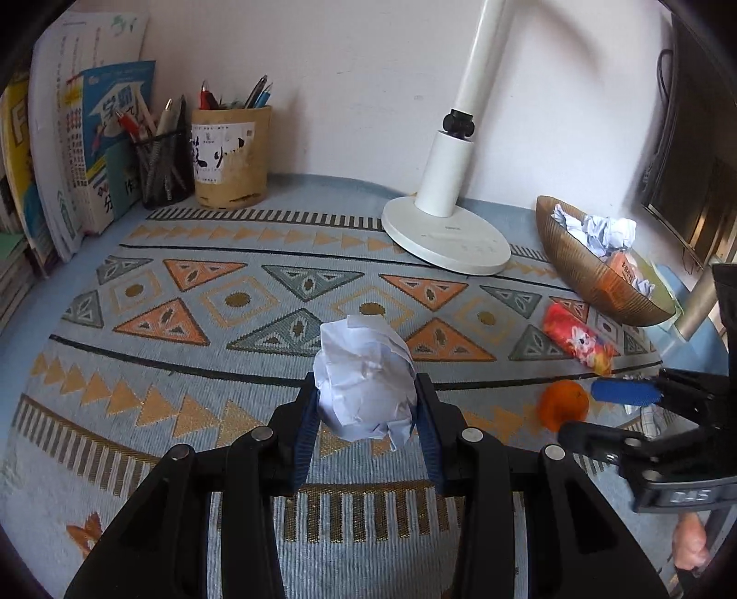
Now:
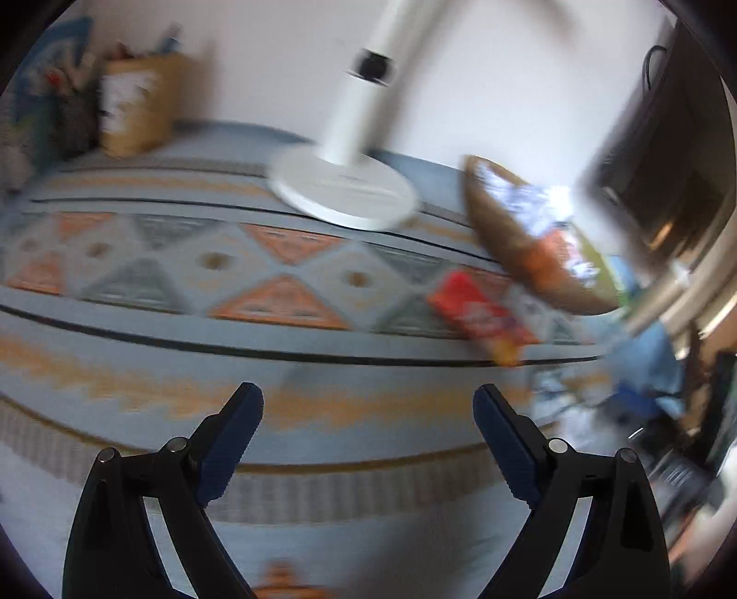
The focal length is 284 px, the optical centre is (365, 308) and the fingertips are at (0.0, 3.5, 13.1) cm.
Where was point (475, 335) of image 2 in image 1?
[581, 354]
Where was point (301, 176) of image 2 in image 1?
[416, 230]
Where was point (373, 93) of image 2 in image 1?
[462, 150]
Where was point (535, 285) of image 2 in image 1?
[610, 306]
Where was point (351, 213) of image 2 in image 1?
[465, 260]
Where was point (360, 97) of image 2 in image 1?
[453, 154]
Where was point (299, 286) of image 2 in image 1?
[447, 328]
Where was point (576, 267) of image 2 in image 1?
[640, 285]
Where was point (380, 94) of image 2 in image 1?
[468, 150]
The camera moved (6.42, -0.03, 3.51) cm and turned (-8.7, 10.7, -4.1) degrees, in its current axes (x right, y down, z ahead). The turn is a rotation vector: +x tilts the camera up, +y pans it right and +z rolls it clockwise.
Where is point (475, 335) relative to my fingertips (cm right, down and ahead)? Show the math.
In image 1: (581, 354)
Lens distortion: too large to triangulate
Depth by eye ≈ 20.3 cm
Right of the camera ≈ 8.4 cm
Down from the camera ≈ 2.1 cm
Offset = (right, down, depth) - fingertips = (8.4, 2.1, 20.3) - (0.0, 3.5, 13.1) = (8.4, -1.4, 7.2) cm
Between the fingers? no
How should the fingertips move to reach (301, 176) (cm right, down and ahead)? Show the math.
In image 1: (416, 230)
Lens distortion: too large to triangulate
Depth by eye ≈ 23.6 cm
Right of the camera ≈ -5.8 cm
Down from the camera ≈ -12.1 cm
Offset = (right, down, depth) - fingertips = (-5.8, -12.1, 23.6) - (0.0, 3.5, 13.1) = (-5.8, -15.6, 10.5) cm
Between the fingers? no
